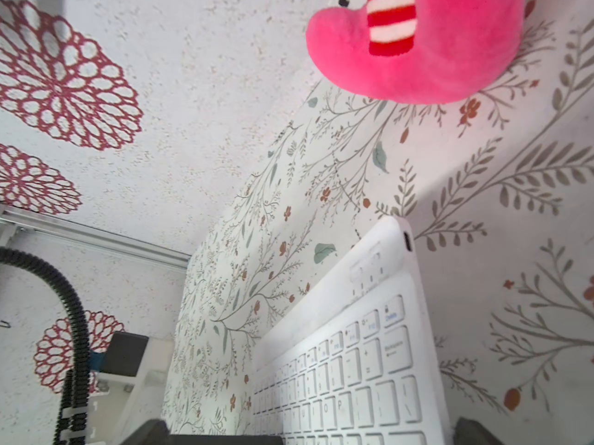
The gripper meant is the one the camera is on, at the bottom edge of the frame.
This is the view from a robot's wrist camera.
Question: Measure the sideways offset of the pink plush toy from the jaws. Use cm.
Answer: right: 5.1 cm

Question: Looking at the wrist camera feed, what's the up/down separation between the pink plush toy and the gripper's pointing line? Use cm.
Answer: up: 10.8 cm

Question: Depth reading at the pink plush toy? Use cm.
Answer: about 14.8 cm

